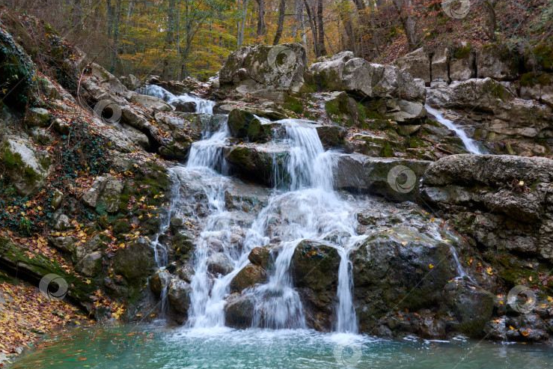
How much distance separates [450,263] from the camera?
630 centimetres

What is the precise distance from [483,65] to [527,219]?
393 inches

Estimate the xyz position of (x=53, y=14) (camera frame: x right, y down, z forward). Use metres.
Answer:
(-7.08, -5.39, 11.20)

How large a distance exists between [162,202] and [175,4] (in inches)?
516

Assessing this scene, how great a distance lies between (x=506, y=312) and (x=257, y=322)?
411cm

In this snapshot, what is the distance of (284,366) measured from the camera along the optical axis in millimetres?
4599

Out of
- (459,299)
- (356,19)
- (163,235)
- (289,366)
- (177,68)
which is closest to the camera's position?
(289,366)

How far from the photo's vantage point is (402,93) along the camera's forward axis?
13.9 meters

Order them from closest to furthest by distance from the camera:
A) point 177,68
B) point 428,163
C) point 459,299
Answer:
point 459,299, point 428,163, point 177,68

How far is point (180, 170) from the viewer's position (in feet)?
31.0

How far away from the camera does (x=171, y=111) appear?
11932 mm

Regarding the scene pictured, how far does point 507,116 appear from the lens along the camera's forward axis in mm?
13436

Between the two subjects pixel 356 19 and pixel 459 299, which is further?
pixel 356 19

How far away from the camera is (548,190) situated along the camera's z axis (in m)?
6.79

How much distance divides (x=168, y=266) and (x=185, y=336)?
1.69 metres

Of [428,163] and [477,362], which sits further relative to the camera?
[428,163]

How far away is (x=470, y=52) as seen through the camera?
1471 centimetres

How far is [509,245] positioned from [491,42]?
433 inches

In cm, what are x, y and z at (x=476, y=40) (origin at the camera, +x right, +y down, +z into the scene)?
(834, -600, 1507)

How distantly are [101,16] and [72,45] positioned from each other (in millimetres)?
6723

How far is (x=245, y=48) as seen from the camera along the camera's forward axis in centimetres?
1443

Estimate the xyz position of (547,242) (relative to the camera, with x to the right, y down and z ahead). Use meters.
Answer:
(5.08, 1.08, 6.77)

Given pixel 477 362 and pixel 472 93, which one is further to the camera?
pixel 472 93
